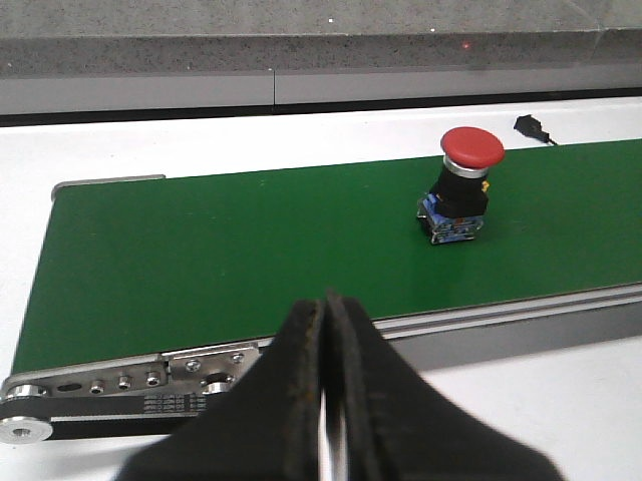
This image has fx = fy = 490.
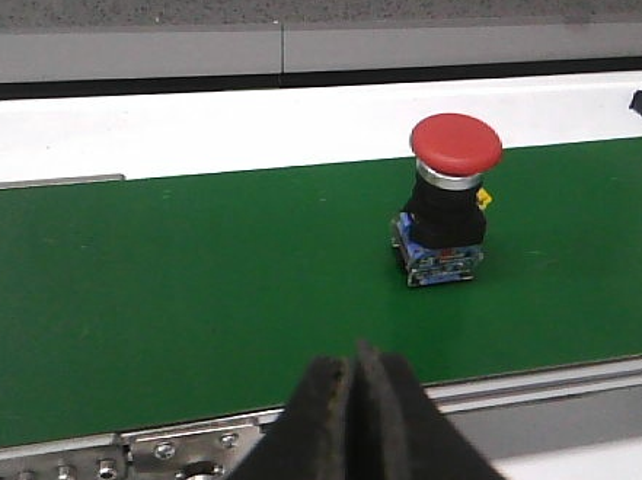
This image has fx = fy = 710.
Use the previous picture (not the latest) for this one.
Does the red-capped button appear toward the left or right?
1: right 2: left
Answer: 1
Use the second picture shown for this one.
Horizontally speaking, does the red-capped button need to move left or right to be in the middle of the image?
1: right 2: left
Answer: 2
